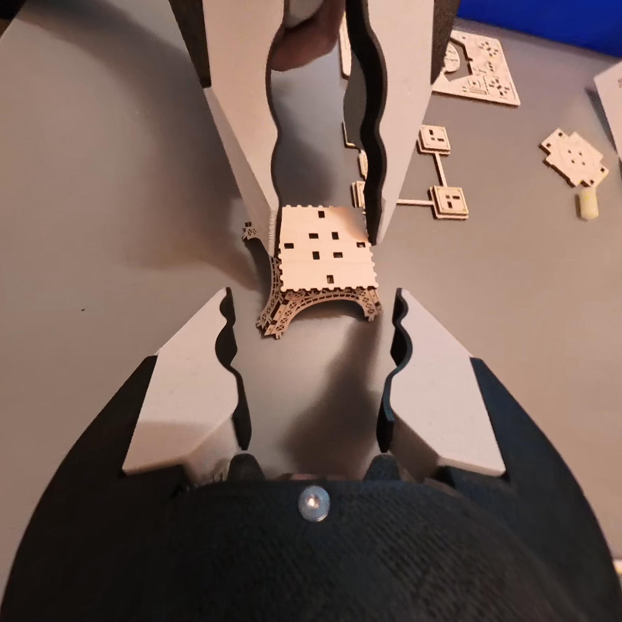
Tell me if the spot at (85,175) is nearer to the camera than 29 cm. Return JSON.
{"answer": true}
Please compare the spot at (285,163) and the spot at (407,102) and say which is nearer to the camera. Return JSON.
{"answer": "spot at (407,102)"}
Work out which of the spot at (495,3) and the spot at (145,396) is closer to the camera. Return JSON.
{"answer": "spot at (145,396)"}
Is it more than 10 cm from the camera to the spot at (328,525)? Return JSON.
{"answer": false}
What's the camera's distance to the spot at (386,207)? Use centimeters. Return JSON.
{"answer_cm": 12.4}
